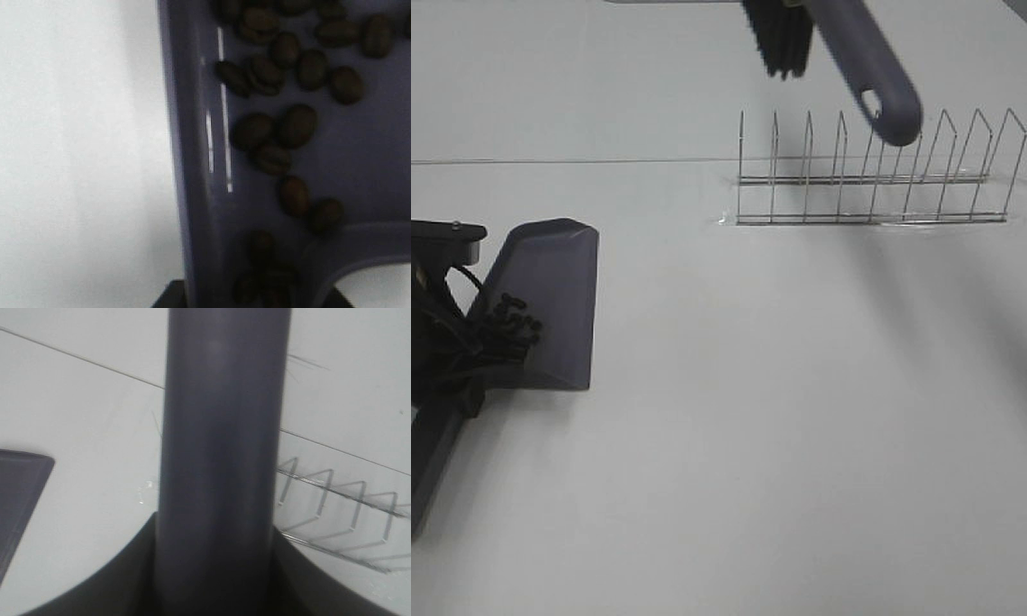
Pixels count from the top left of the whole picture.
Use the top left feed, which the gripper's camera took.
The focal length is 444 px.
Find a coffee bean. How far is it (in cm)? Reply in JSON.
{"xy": [296, 126], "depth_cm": 10.7}
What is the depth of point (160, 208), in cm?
12.3
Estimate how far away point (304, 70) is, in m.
0.106
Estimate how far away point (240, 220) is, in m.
0.116
